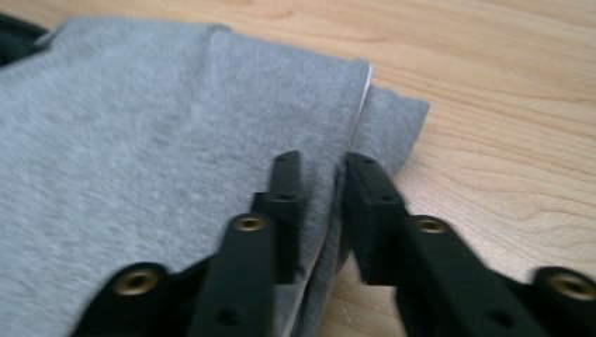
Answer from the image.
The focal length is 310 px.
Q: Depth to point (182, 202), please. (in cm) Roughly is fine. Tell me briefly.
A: Measured from the camera, point (182, 202) is 12 cm away.
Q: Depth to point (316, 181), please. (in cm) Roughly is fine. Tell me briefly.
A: Measured from the camera, point (316, 181) is 11 cm away.
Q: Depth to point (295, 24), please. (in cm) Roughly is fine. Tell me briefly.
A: Measured from the camera, point (295, 24) is 20 cm away.
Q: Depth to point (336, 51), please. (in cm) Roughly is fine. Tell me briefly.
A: Measured from the camera, point (336, 51) is 18 cm away.
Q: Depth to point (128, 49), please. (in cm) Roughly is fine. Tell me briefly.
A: Measured from the camera, point (128, 49) is 18 cm away.
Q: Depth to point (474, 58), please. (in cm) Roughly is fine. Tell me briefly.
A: Measured from the camera, point (474, 58) is 17 cm away.
